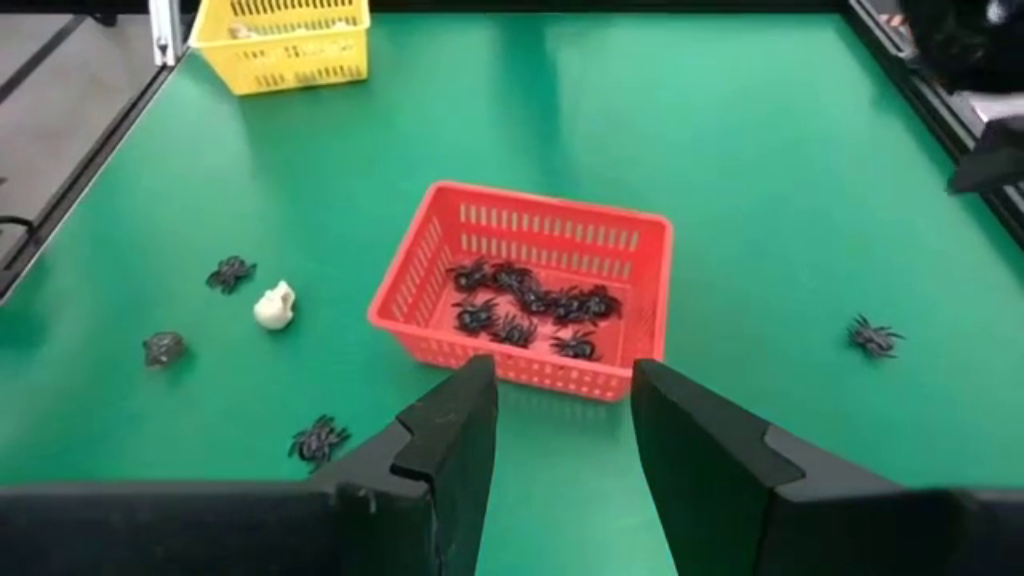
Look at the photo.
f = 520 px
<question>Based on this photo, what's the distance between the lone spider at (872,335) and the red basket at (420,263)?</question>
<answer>294 millimeters</answer>
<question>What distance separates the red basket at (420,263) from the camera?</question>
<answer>318 millimeters</answer>
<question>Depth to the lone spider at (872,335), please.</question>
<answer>333 millimeters</answer>
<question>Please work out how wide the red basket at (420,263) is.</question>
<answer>153 millimeters</answer>
